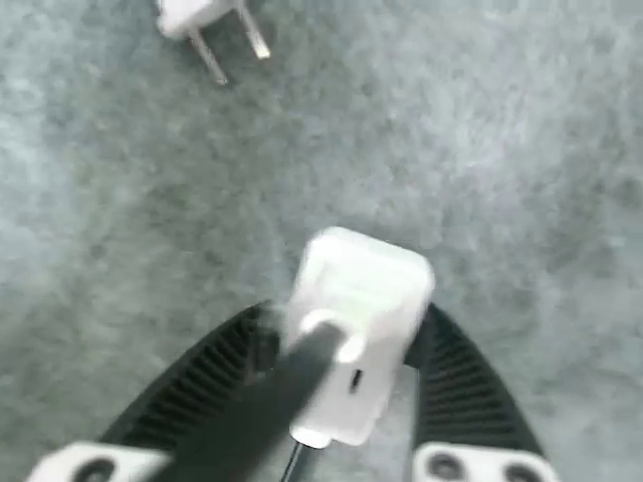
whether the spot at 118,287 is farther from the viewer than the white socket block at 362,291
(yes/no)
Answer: Yes.
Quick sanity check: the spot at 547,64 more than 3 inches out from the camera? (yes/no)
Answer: Yes.
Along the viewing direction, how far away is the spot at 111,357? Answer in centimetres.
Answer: In this image, the depth of the spot at 111,357 is roughly 13.8 centimetres.
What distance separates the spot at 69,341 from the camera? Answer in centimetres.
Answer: The estimated depth of the spot at 69,341 from the camera is 13.8 centimetres.
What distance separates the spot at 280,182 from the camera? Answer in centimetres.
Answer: In this image, the depth of the spot at 280,182 is roughly 13.0 centimetres.
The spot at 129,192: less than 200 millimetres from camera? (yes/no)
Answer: Yes.
